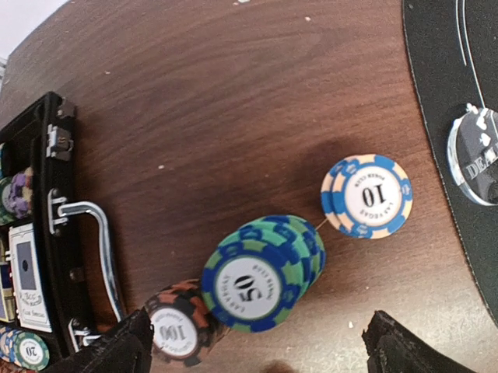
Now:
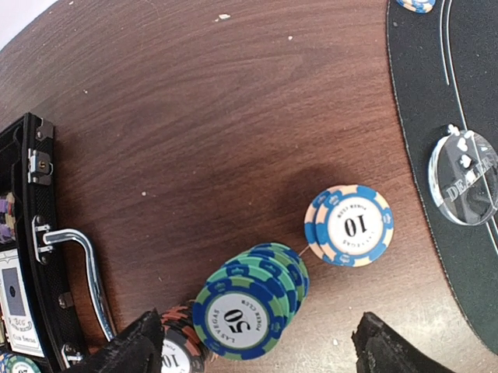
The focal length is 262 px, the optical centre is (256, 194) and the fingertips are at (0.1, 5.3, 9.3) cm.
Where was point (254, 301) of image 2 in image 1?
[267, 267]
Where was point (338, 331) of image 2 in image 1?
[354, 312]
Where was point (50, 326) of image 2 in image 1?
[60, 301]
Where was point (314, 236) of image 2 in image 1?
[331, 205]
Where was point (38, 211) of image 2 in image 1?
[55, 185]
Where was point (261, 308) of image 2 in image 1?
[273, 274]
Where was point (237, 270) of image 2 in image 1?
[250, 234]
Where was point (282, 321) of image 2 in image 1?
[295, 290]
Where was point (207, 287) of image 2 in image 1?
[218, 251]
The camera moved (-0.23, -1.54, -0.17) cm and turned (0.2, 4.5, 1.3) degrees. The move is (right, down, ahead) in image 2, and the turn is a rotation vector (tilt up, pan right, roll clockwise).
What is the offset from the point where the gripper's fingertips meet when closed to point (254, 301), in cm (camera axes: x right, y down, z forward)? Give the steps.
In image 1: (267, 267)
Lens distortion: too large to triangulate
Depth by eye ≈ 10.2 cm
Right of the camera ≈ -0.1 cm
Down from the camera ≈ 4.4 cm
Offset = (right, down, depth) - fingertips = (-0.1, 4.4, 10.2) - (0.1, 5.3, 9.3) = (-0.2, -0.9, 0.9) cm
Would the fingertips close on that exact spot? maybe
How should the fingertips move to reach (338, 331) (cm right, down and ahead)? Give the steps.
In image 1: (354, 312)
Lens distortion: too large to triangulate
Depth by eye ≈ 13.8 cm
Right of the camera ≈ 4.9 cm
Down from the camera ≈ 8.3 cm
Offset = (right, down, depth) - fingertips = (4.9, 8.3, 13.8) - (0.1, 5.3, 9.3) = (4.8, 3.0, 4.5) cm
Would the fingertips close on that exact spot? no
